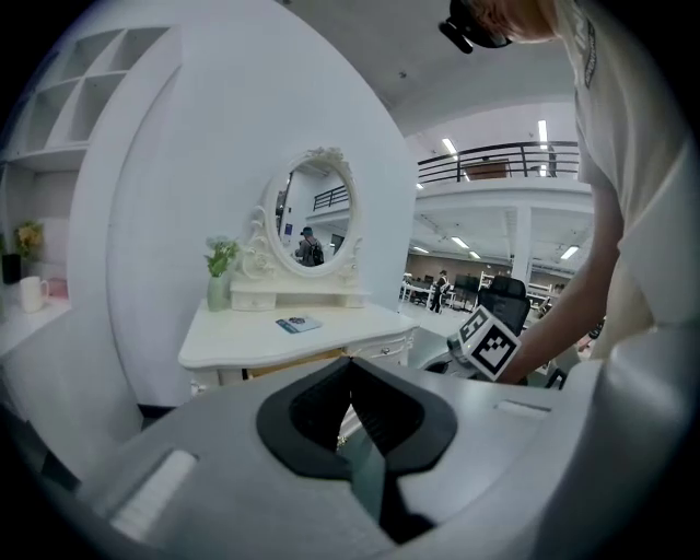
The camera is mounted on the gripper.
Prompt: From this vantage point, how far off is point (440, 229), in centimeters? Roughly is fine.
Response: 500 cm

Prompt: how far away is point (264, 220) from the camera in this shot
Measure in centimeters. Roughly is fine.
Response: 69 cm

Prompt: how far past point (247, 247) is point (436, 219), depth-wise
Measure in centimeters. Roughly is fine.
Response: 364 cm

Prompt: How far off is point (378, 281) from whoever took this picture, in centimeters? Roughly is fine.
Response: 131 cm

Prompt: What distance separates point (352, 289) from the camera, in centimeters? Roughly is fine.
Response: 106 cm

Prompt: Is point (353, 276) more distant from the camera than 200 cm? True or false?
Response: false

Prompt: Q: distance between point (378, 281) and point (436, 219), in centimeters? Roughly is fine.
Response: 413 cm

